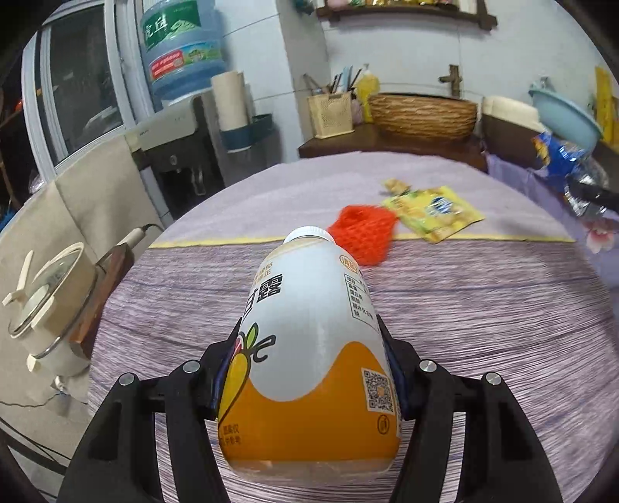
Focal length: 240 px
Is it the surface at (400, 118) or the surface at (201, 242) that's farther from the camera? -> The surface at (400, 118).
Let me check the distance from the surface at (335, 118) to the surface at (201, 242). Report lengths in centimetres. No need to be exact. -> About 64 cm.
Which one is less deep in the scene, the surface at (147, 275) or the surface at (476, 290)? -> The surface at (476, 290).
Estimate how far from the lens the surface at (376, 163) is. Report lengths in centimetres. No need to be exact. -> About 47 cm.
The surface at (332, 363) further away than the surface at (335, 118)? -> No.
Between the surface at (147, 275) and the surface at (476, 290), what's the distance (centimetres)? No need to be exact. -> About 43 cm.
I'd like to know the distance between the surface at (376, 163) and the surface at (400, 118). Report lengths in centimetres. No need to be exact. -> About 24 cm.
